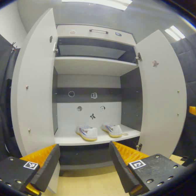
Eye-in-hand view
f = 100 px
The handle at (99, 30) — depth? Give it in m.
0.481m
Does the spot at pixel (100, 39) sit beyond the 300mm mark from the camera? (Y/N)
Y
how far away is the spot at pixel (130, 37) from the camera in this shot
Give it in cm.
53.3cm
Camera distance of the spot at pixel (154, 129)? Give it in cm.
40.5cm
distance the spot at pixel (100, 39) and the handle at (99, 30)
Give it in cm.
9.7cm
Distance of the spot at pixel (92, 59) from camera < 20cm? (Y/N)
N
